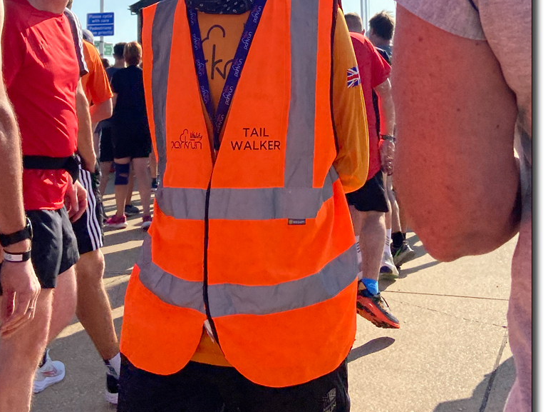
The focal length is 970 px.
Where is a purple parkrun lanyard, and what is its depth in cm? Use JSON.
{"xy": [236, 58], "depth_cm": 210.2}
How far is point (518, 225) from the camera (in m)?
1.61
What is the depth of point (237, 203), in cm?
206.8
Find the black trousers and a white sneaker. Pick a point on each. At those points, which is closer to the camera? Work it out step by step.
Black trousers: at (224, 397), depth: about 208.3 cm
White sneaker: at (48, 373), depth: about 313.0 cm
Depths: 208.3 < 313.0
Answer: black trousers
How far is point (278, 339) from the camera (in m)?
2.04
